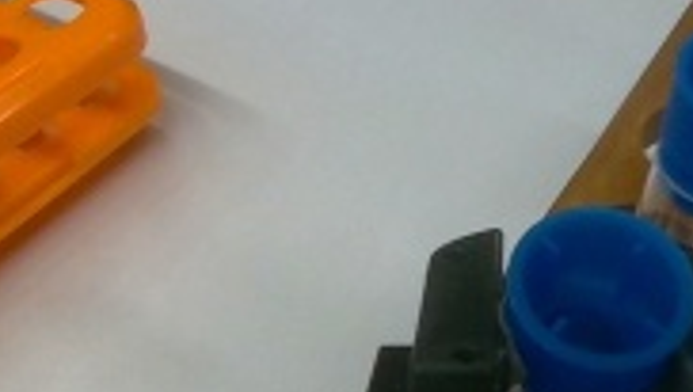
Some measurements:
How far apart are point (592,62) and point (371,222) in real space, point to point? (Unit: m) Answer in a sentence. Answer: The estimated distance from point (371,222) to point (592,62) is 0.104 m.
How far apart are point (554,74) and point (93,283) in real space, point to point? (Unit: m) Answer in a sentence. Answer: The estimated distance from point (93,283) to point (554,74) is 0.162 m.
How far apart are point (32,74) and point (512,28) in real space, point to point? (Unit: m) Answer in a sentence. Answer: The estimated distance from point (512,28) to point (32,74) is 0.162 m.
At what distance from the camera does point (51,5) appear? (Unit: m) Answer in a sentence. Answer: The picture puts point (51,5) at a depth of 0.296 m.
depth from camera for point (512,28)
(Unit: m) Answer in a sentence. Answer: In camera coordinates, point (512,28) has a depth of 0.304 m.
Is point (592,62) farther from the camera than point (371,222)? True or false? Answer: true
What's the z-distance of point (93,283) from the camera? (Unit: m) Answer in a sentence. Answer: From where the picture was taken, point (93,283) is about 0.241 m away.
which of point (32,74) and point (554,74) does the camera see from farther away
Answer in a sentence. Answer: Between point (32,74) and point (554,74), the more distant from the lens is point (554,74).
